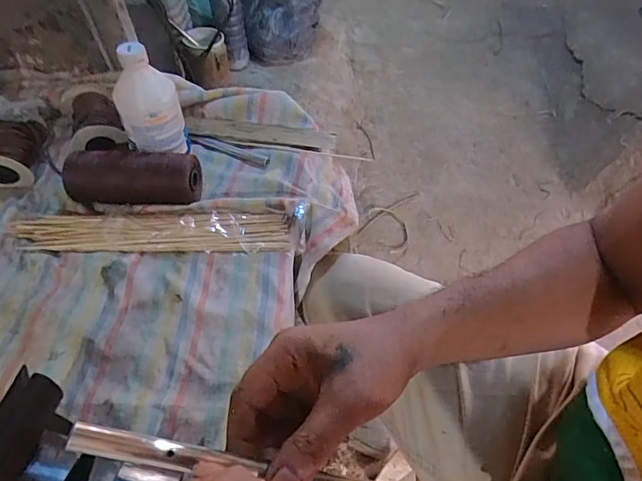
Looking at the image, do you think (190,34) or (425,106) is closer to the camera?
(190,34)

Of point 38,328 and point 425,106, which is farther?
point 425,106

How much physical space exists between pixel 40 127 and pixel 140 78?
197 millimetres

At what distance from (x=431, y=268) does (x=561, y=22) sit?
81.0cm

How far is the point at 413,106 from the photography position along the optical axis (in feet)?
4.01

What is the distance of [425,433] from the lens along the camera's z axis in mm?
486

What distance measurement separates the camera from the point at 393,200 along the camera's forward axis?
1.12 meters

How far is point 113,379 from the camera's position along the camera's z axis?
450 mm

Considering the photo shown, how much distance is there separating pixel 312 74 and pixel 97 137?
67.5cm

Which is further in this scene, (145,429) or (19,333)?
(19,333)

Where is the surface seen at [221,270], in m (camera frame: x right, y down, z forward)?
(-0.113, 0.034, 0.524)

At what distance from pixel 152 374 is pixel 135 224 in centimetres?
18.1

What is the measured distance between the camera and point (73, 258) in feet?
1.73

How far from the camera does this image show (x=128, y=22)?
59.0cm

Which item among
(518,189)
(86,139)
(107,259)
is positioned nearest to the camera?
(107,259)

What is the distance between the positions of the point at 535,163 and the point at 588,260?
2.924 feet

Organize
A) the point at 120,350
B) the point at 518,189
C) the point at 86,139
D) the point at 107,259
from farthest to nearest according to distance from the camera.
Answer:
the point at 518,189 → the point at 86,139 → the point at 107,259 → the point at 120,350

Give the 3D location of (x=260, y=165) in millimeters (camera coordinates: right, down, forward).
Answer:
(-81, -102, 619)

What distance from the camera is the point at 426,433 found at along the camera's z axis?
1.590 feet

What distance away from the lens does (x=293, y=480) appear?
0.25 m

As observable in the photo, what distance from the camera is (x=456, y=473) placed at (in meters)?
0.47

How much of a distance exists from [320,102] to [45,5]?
648 millimetres

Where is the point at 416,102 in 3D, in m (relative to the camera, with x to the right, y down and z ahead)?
(0.258, -0.373, 1.227)
